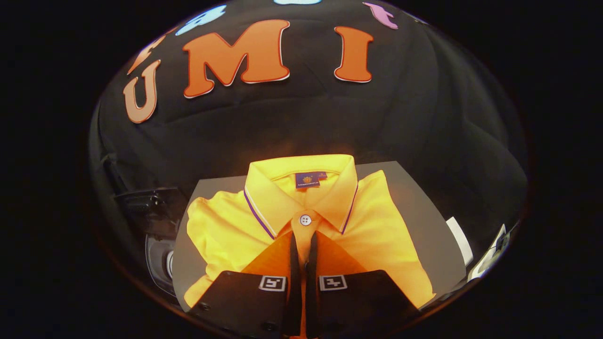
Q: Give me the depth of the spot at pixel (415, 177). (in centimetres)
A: The depth is 95.0 centimetres.
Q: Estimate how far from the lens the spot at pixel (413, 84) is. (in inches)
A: I'd estimate 18.6 inches.
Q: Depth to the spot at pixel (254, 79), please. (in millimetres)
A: The camera is 397 millimetres from the spot at pixel (254, 79).
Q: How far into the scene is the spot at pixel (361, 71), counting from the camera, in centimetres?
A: Looks like 43.2 centimetres.
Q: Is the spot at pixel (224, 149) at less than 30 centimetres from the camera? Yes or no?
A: No.
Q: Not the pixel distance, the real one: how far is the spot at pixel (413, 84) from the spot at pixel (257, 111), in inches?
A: I get 29.8 inches.
